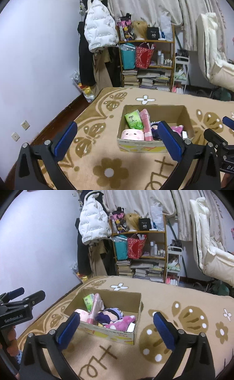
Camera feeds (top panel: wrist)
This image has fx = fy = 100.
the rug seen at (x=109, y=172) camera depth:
0.24 m
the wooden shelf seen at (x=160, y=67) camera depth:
1.06 m
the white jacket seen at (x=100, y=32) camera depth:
0.77 m
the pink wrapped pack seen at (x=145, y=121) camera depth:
0.30 m
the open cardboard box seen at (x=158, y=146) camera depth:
0.24 m
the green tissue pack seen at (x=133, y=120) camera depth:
0.34 m
